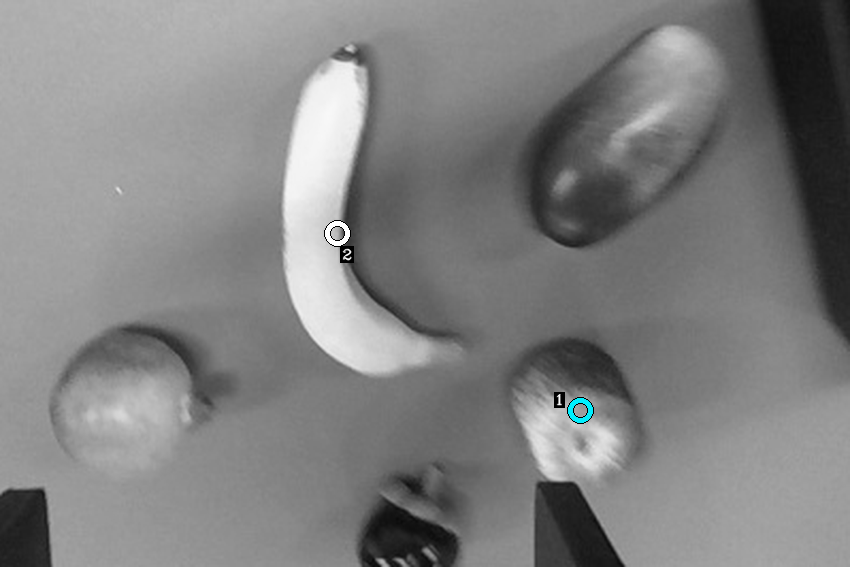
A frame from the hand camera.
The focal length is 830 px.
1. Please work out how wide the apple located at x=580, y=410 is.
Close to 6.1 cm.
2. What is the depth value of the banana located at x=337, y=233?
Around 43.9 cm.
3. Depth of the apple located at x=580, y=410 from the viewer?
It's about 42.6 cm away.
